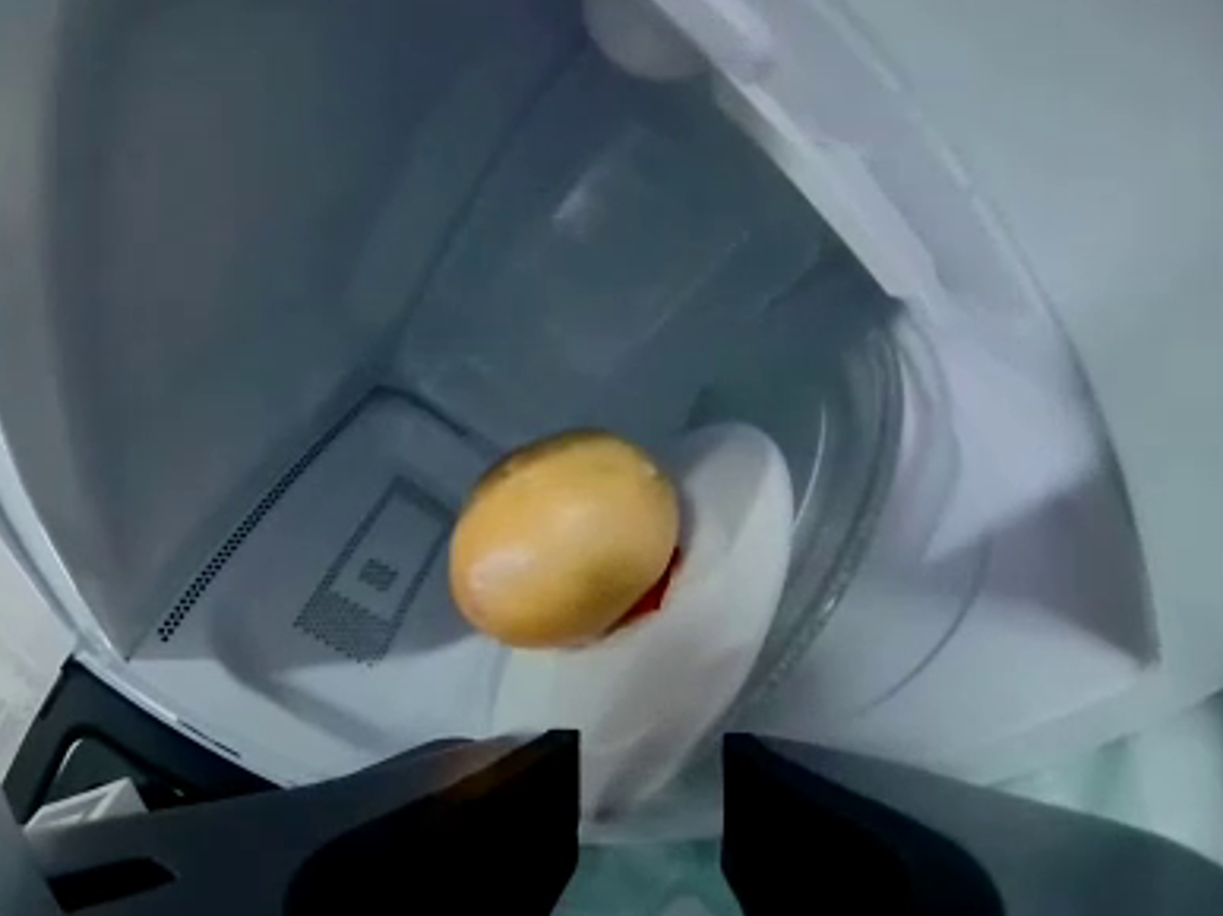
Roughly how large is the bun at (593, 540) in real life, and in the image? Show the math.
Real size ≈ 7.2 cm
Edges: (453, 540), (681, 540)
Size in the image = 681 − 453 = 228 px
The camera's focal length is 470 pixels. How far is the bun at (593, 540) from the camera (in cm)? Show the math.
Depth = focal length × real size ÷ size in the image = 470 × 7.2 ÷ 228 = 14.8 cm
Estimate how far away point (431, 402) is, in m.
0.337
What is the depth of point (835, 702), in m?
0.096
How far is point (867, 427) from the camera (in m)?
0.126
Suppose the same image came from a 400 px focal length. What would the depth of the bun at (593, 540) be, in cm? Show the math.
Depth = focal length × real size ÷ size in the image = 400 × 7.2 ÷ 228 = 12.6 cm
